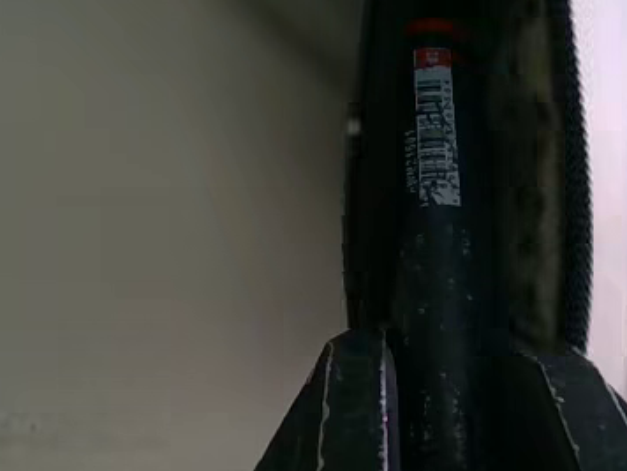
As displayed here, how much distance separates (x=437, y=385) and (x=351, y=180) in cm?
4.3

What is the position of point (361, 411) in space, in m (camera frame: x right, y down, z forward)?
(0.005, 0.019, 0.072)

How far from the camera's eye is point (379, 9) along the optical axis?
0.12 meters

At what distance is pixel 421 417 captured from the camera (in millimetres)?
87

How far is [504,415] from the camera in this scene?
8.6 centimetres

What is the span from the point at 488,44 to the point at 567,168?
0.03 meters

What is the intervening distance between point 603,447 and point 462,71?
0.07 meters

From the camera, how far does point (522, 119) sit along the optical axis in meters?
0.11

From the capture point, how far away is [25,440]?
12.5cm

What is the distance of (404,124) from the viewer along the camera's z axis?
114 mm

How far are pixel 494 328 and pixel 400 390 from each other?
0.02 meters

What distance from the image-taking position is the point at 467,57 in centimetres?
11.6

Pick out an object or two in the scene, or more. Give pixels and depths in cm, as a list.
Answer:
- red marker (434, 272): 10.0 cm

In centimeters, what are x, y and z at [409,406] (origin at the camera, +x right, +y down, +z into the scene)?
(1.3, 2.2, 8.9)

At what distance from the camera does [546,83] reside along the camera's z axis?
0.371ft
